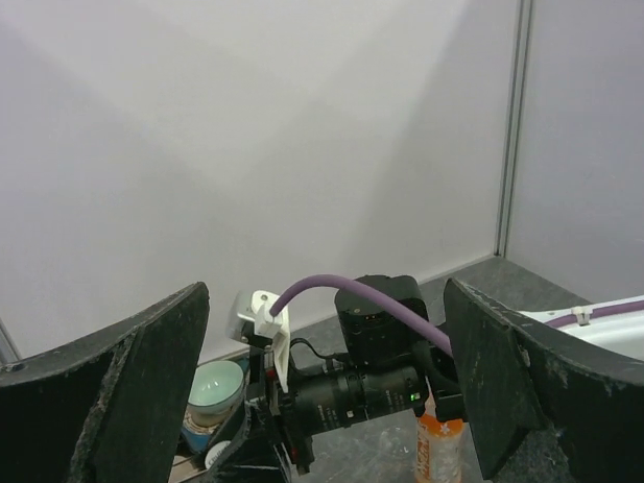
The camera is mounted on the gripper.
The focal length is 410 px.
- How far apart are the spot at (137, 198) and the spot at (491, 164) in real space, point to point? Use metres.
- 0.872 m
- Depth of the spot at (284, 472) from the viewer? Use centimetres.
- 34.1 cm
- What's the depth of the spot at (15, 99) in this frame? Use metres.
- 0.618 m
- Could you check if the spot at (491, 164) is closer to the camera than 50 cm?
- No
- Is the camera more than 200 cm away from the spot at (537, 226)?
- No
